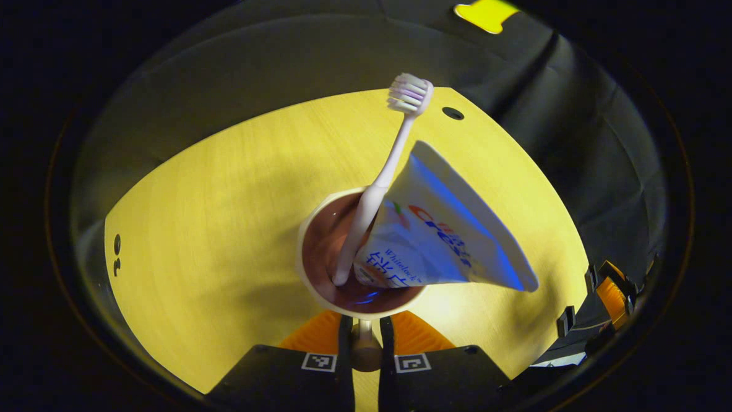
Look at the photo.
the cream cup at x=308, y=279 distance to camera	87mm
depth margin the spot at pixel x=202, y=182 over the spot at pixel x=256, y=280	42mm
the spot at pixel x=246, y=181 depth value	248mm
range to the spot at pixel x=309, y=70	245mm
